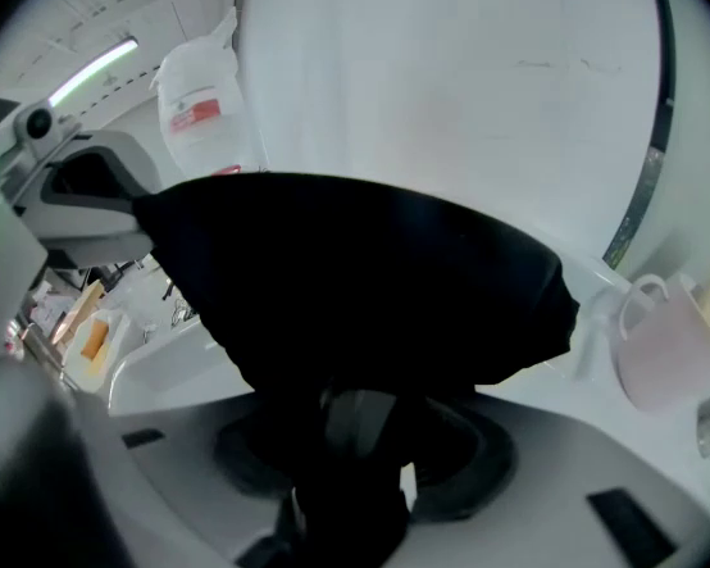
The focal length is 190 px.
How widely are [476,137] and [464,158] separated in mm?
33

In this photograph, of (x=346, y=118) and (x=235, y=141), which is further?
(x=235, y=141)

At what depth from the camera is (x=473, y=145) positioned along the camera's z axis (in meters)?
0.200

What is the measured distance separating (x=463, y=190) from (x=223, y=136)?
691 millimetres

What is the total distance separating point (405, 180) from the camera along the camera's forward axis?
33.4 cm

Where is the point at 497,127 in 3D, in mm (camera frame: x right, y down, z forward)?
(170, -188, 161)

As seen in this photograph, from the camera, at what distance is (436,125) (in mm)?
228

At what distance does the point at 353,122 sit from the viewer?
38.6cm

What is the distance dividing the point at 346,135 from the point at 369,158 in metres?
0.118

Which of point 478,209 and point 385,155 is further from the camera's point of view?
point 385,155

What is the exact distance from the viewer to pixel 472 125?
0.186 meters

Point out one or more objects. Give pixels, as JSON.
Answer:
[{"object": "hair dryer", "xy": [363, 419]}]

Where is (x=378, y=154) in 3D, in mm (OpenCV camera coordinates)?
(50, -276, 366)

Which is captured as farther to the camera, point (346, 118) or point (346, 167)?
point (346, 167)

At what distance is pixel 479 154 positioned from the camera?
19.9cm

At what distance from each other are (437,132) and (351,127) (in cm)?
26.4

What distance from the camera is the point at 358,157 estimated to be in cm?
43.1

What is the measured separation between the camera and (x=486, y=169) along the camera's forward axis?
0.202m
